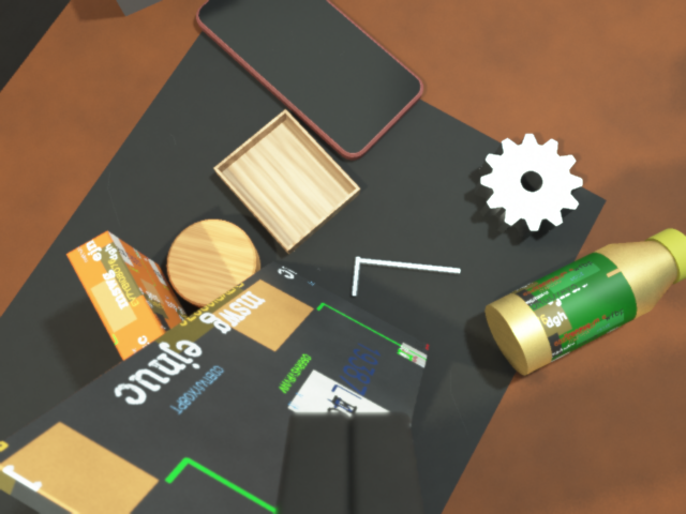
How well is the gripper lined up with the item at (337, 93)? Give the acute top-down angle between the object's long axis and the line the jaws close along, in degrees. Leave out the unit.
44
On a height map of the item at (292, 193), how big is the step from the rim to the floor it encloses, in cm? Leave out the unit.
1
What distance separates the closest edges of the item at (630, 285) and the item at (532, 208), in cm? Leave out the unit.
2
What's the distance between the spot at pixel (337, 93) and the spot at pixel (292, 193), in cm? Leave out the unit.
7
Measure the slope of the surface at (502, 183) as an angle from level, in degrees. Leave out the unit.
0
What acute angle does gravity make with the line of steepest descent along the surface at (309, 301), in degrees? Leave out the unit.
27
